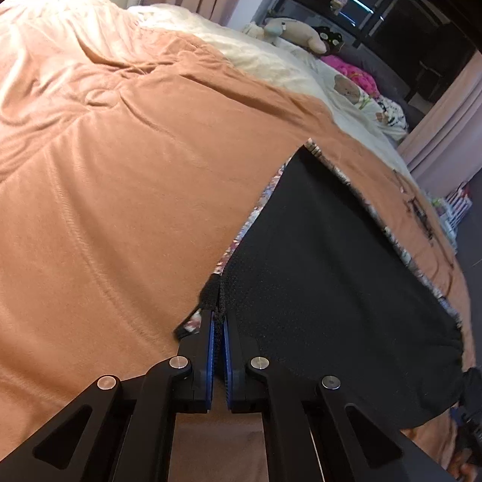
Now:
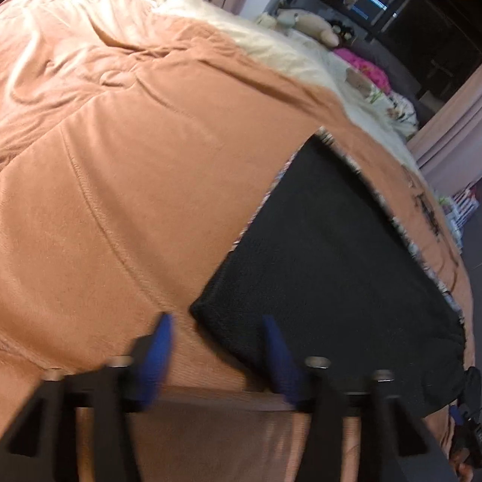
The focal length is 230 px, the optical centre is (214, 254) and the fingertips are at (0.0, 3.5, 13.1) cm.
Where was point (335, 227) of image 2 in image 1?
[323, 243]
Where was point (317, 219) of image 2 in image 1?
[303, 236]
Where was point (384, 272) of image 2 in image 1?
[375, 285]
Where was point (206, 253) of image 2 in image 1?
[188, 278]
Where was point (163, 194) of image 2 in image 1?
[145, 219]
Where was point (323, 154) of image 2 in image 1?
[312, 166]
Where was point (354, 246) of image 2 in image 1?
[342, 262]
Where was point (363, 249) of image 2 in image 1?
[353, 263]
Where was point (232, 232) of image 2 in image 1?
[215, 255]
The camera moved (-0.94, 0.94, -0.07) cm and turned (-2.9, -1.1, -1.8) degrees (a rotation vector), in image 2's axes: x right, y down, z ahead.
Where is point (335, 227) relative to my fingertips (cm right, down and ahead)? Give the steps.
Match in image 1: (323, 243)
Lens distortion: too large to triangulate
Depth ≈ 21.7 cm
Right of the camera ≈ 12.8 cm
Down from the camera ≈ -2.8 cm
From the fingertips = (right, down, depth) − fingertips = (12.8, -2.8, 21.7) − (0.0, 3.5, 13.1) = (12.8, -6.3, 8.6) cm
Between the fingers? no
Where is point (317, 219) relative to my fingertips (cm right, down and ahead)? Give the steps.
Match in image 1: (303, 236)
Lens distortion: small
Corrected for the turn = (303, 236) rotated by (2.9, 1.1, 1.8) degrees = (309, 227)
Disparity in x = 309 − 317 = -8 px, too small to triangulate
Depth ≈ 21.3 cm
Right of the camera ≈ 10.3 cm
Down from the camera ≈ -3.5 cm
From the fingertips = (right, down, depth) − fingertips = (10.3, -3.5, 21.3) − (0.0, 3.5, 13.1) = (10.3, -7.0, 8.2) cm
Between the fingers? no
